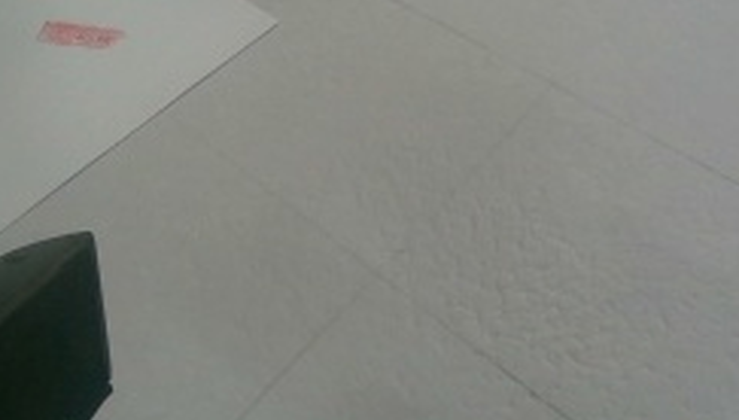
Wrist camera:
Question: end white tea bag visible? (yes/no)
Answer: no

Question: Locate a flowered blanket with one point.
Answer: no flowered blanket in view

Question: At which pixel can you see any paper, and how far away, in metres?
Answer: (13, 111), 0.235 m

